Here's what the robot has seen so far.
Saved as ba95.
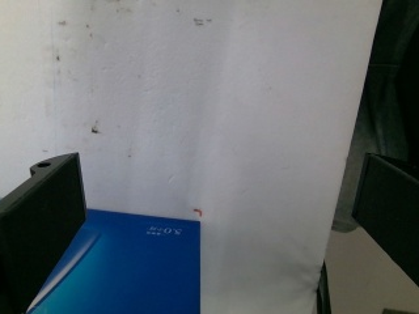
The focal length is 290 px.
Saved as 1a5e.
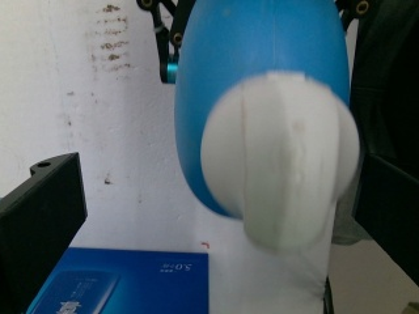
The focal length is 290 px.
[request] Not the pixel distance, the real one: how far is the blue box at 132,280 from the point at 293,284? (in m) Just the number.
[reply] 0.19
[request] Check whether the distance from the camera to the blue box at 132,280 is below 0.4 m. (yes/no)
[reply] Yes.
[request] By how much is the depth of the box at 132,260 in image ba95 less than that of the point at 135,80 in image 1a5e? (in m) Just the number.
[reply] 0.07
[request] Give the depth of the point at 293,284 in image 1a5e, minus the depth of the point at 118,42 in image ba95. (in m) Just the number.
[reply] 0.09
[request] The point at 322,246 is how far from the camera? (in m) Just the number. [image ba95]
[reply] 0.32
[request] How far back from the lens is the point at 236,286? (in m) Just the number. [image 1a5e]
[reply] 0.35
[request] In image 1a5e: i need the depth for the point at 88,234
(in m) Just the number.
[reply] 0.33
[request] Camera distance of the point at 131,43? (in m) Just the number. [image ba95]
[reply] 0.26
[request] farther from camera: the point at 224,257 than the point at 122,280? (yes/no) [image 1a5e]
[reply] Yes.
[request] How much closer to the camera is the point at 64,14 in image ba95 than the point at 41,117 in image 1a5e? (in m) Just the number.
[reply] 0.04
